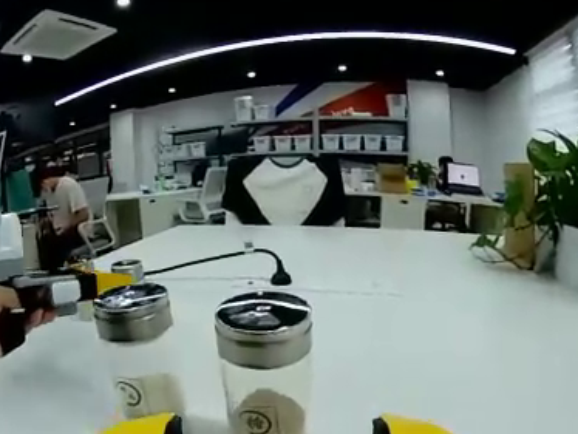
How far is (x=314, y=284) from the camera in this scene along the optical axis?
1.813ft

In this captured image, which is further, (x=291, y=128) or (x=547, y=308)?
(x=291, y=128)

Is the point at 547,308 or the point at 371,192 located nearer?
the point at 547,308

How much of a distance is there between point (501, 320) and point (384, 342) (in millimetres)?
202

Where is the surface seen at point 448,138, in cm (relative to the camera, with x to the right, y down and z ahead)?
(249.0, -132.3, 461.2)

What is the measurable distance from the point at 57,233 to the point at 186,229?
160.3cm

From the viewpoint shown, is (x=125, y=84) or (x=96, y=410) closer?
(x=96, y=410)

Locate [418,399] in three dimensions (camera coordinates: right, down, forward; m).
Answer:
(0.120, 0.160, 0.245)

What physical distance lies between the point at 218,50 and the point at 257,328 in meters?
4.25

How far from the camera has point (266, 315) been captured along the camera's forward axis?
165mm

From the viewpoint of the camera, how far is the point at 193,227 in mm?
1170

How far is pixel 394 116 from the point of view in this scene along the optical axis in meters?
4.76

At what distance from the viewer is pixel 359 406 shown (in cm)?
24.2

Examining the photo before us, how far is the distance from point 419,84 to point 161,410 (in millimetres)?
5485

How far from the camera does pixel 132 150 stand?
560.8 cm

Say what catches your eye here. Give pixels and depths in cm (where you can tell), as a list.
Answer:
- glass seasoning bottle [266, 389]
- white table [527, 366]: 26.6 cm

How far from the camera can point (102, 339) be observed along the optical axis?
0.567 feet

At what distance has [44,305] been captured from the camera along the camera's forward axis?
0.24 m
